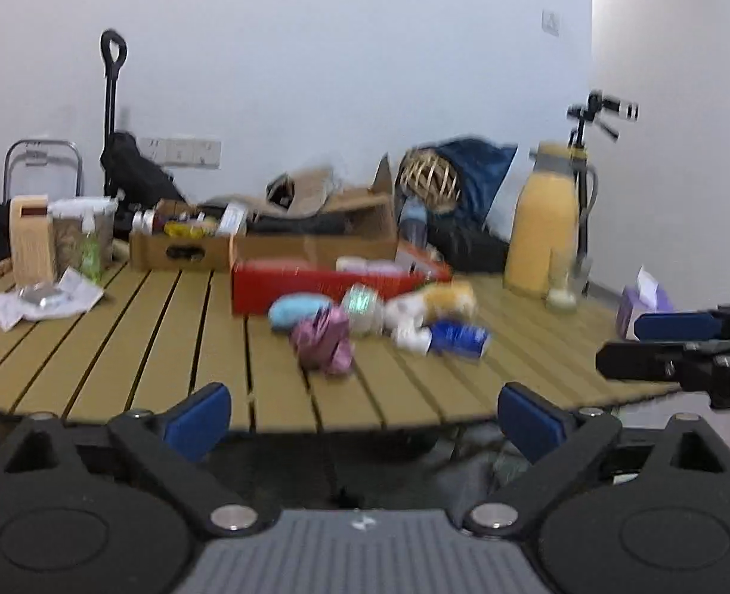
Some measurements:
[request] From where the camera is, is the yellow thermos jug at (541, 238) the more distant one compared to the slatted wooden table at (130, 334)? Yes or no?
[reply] yes
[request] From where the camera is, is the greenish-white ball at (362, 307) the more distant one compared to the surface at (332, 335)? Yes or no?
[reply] yes
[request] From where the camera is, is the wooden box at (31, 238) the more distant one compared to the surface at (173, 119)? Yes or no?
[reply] no
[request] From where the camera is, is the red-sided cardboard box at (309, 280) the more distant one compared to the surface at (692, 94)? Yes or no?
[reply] no
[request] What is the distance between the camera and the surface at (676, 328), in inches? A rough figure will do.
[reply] Roughly 9 in.
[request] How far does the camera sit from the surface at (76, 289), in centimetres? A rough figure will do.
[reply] Estimated at 59 cm.
